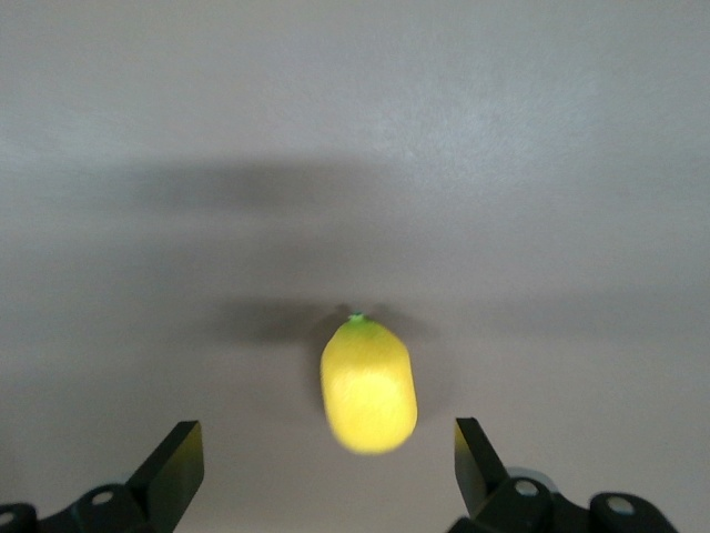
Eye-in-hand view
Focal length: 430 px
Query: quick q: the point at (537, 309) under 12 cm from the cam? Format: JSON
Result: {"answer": false}
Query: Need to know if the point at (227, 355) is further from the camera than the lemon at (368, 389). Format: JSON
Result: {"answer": true}
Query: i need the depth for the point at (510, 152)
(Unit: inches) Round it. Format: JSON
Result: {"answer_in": 11}
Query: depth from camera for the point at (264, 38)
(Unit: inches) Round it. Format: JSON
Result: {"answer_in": 10}
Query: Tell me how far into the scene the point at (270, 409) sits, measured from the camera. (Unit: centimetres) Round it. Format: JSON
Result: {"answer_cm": 31}
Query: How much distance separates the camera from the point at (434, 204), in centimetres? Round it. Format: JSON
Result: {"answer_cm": 28}
